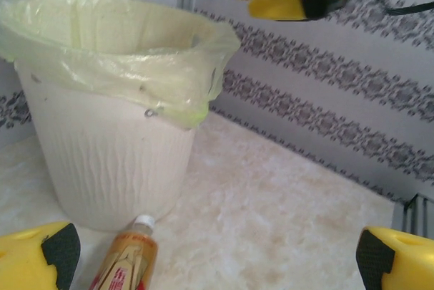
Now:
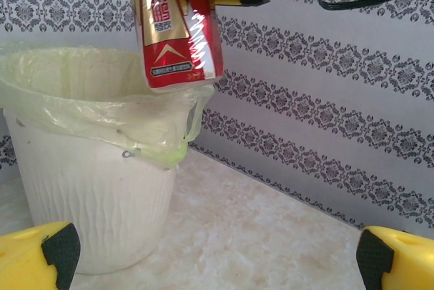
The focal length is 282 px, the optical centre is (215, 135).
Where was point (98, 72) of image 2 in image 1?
[109, 24]
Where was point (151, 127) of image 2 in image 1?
[176, 84]
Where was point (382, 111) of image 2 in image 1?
[411, 71]
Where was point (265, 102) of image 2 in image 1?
[283, 60]
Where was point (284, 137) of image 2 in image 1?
[302, 98]
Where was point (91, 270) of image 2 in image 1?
[111, 227]
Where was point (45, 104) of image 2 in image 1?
[62, 57]
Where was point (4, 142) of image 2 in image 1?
[14, 100]
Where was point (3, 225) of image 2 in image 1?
[22, 183]
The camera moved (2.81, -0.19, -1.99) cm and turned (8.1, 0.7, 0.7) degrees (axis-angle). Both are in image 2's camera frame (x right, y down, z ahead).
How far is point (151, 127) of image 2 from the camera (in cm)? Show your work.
Match in image 1: (176, 84)
Lens distortion: small
Without the rotation = (176, 84) rotated by (-8.1, -0.7, -0.7) degrees = (173, 125)
Disparity in x = 173 − 151 = 22 px
Pixels from centre = 173 − 215 = -42 px
Depth = (focal length × move right − pixels from centre × move ahead) ÷ disparity = (282 × 2.81 − (-42) × (-1.99)) ÷ 22 = (792.42 − 83.58) ÷ 22 = 708.84 ÷ 22 = 32.2 cm
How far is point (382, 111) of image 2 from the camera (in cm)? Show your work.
Match in image 1: (411, 71)
Lens distortion: small
Without the rotation = (411, 71) rotated by (-8.1, -0.7, -0.7) degrees = (401, 110)
Disparity in x = 401 − 382 = 19 px
Pixels from centre = 401 − 215 = 186 px
Depth = (focal length × move right − pixels from centre × move ahead) ÷ disparity = (282 × 2.81 − 186 × (-1.99)) ÷ 19 = (792.42 − (-370.14)) ÷ 19 = 1162.56 ÷ 19 = 61.2 cm
